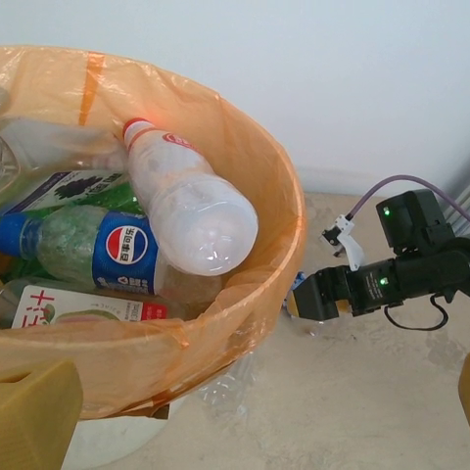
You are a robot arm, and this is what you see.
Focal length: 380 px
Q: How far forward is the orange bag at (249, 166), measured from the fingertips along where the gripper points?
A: 248 mm in the pointing direction.
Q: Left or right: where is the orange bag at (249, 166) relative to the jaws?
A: Going by the photo, left.
